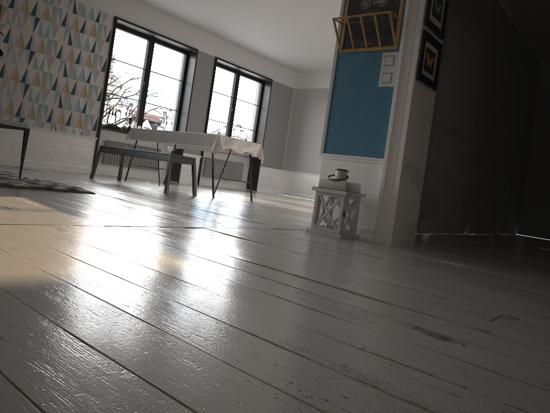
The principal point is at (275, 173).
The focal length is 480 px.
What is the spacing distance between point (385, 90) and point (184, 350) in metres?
2.97

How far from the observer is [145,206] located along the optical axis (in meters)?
3.53

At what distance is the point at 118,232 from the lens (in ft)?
6.95

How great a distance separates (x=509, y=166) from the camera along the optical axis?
7.36 m

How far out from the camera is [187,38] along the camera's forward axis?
9.05 m

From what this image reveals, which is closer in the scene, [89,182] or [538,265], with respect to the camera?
[538,265]

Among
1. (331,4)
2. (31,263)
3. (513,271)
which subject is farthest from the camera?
(331,4)

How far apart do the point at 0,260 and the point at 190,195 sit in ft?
14.5

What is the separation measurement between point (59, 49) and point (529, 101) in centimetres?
758

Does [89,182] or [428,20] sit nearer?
[428,20]

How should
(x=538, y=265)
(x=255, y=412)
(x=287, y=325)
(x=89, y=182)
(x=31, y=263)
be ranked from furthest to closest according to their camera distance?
(x=89, y=182) > (x=538, y=265) > (x=31, y=263) > (x=287, y=325) > (x=255, y=412)

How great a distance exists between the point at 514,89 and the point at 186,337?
7.37 metres

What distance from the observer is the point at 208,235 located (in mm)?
2440

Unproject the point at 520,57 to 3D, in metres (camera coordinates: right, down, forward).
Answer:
(3.71, -1.76, 7.18)

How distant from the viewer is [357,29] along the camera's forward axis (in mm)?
3701

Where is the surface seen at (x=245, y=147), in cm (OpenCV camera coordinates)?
(-38, -34, 621)

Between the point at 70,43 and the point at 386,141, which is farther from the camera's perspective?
the point at 70,43

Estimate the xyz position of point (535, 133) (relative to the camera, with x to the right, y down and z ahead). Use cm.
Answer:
(454, -70, 827)

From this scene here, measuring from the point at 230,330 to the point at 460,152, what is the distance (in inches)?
200

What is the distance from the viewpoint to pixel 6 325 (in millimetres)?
866

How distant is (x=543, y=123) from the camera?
821cm

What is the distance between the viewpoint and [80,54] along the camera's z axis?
24.5 feet

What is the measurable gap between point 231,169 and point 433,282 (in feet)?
28.8
